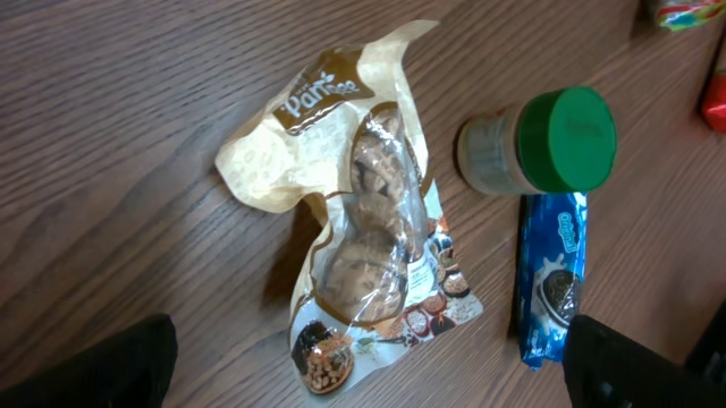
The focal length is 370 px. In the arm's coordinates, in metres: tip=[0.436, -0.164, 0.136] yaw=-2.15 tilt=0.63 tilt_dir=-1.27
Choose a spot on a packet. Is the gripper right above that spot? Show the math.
Packet: at (329, 151)
Where the gripper would land: (262, 261)
Offset right in the image ≈ 0.031 m
Offset up in the image ≈ 0.066 m
Image right, in the arm's axes = (cos(yaw), sin(yaw)) = (cos(-2.15), sin(-2.15)) = (-0.547, -0.837)
Image up, in the arm's axes = (-sin(yaw), cos(yaw)) = (0.837, -0.547)
Move = offset right × image right + offset up × image up = 0.031 × (-0.547, -0.837) + 0.066 × (0.837, -0.547) = (0.038, -0.062) m
New position = tip + move = (0.436, -0.164) + (0.038, -0.062) = (0.474, -0.226) m
Length of the move = √(0.038² + (-0.062)²) = 0.073 m
Lined up (within 0.02 m)? 0.073 ≥ 0.02, so no
